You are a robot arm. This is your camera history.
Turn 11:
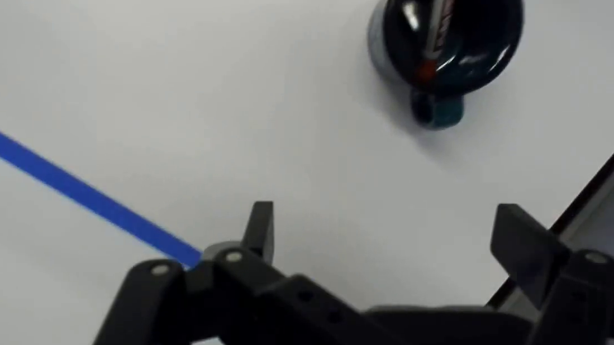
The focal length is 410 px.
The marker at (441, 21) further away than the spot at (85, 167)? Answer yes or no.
no

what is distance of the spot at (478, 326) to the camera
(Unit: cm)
I'd say 9.1 cm.

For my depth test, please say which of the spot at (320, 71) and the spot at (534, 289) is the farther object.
The spot at (320, 71) lies farther out.

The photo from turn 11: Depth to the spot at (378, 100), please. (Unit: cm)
That's 39.8 cm.

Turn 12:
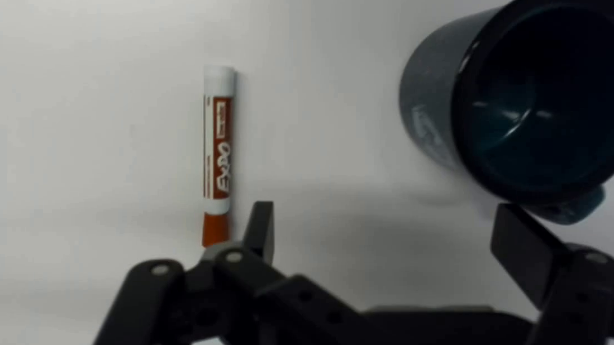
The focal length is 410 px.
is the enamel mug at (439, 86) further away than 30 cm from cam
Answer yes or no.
no

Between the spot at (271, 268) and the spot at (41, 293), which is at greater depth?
That's the spot at (41, 293).

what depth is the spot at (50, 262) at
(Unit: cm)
27.2 cm or so.

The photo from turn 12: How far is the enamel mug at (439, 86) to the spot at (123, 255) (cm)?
My estimate is 22.6 cm.

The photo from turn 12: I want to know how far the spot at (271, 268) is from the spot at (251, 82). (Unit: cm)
Just about 17.3 cm.

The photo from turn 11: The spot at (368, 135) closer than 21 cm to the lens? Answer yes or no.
no

